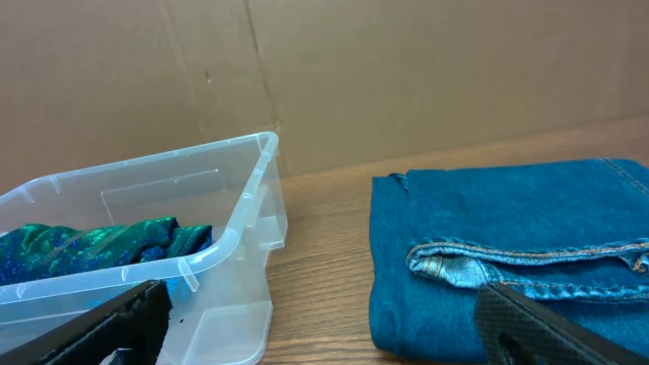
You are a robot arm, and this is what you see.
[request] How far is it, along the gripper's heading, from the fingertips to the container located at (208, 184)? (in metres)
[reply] about 0.360 m
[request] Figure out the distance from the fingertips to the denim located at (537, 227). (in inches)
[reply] about 11.7 in
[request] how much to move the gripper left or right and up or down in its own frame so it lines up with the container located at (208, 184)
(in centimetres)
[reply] left: 16.7 cm, down: 13.1 cm
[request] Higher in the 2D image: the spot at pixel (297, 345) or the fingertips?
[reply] the fingertips
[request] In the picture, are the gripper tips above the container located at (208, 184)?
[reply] no
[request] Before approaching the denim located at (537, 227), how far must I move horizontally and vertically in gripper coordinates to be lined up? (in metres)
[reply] right: 0.203 m, down: 0.097 m
